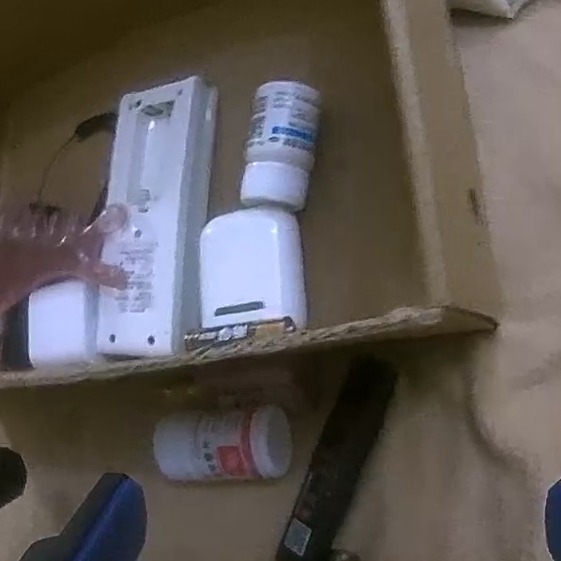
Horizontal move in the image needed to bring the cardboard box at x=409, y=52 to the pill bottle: left.
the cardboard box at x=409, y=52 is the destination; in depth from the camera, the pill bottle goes closer
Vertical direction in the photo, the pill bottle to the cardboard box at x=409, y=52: up.
